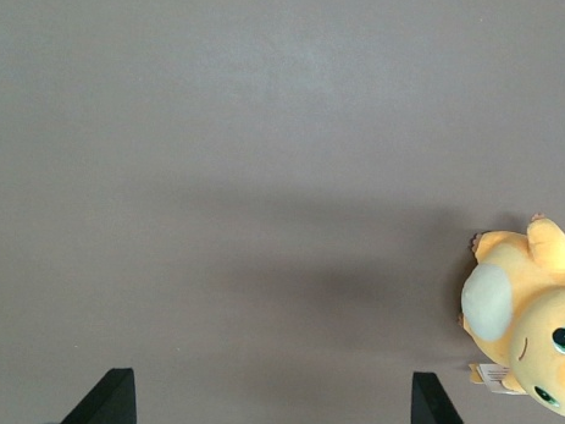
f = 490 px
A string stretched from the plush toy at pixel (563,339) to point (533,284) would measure 56 millimeters.
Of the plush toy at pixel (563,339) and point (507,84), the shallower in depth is the plush toy at pixel (563,339).
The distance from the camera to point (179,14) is 536 millimeters.
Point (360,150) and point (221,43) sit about 196 millimeters from each other.
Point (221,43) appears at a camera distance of 539 millimeters.
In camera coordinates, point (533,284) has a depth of 457 millimeters.
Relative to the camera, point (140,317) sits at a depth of 613 millimeters.
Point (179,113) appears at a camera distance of 557 millimeters.
